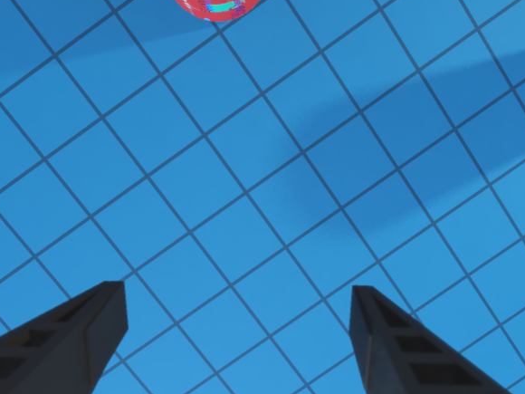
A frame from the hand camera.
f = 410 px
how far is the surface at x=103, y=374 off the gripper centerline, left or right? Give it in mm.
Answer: Left: 114 millimeters.
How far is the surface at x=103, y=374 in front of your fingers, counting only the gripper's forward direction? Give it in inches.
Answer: 5.7 inches.
